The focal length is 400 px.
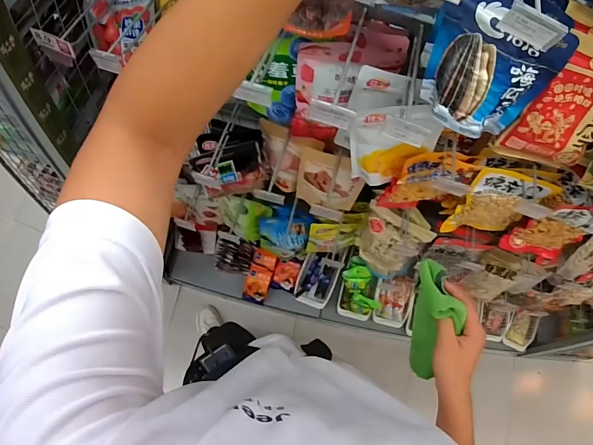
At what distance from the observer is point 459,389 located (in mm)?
440

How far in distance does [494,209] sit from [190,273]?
114.0 cm

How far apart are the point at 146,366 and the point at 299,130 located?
585mm

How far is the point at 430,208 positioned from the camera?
2.685 feet

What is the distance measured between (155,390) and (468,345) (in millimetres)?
381

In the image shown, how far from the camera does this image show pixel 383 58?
597mm

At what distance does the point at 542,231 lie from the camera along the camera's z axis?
705mm

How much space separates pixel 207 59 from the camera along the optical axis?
0.24m

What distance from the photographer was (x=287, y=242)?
118.9 cm

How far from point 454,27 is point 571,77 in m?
0.16

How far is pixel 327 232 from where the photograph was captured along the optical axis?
112.4cm

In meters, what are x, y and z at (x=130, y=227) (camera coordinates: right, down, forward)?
(-0.096, 0.004, 0.215)

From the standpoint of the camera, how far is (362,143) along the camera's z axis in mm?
613

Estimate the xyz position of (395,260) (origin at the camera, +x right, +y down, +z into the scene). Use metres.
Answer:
(0.260, 0.101, 1.032)

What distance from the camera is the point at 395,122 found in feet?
1.56

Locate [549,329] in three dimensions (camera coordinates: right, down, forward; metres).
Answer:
(1.032, 0.470, 1.394)

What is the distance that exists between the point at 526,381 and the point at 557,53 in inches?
65.75
